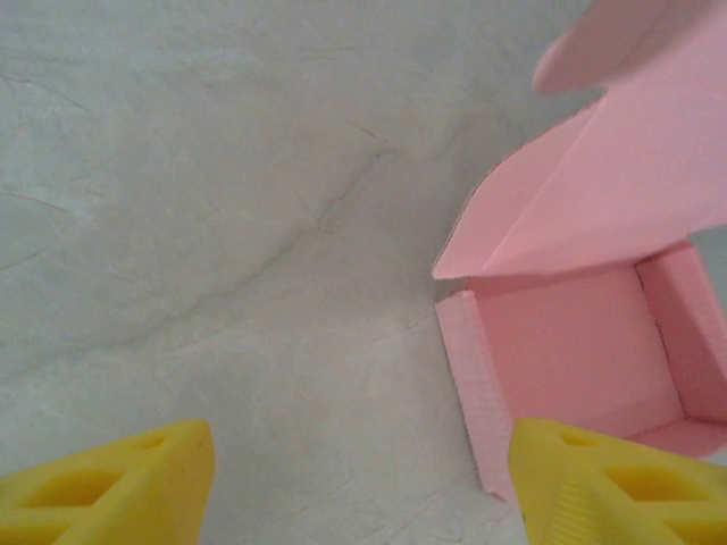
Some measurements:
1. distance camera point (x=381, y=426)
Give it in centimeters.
It's 22.2 cm away.
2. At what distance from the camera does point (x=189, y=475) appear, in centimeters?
About 8.2 cm from the camera.
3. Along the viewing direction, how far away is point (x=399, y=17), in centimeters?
I'd estimate 29.1 cm.
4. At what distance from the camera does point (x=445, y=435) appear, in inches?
The depth is 9.0 in.
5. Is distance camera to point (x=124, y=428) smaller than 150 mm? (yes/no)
No
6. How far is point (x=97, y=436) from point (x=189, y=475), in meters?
~0.135 m
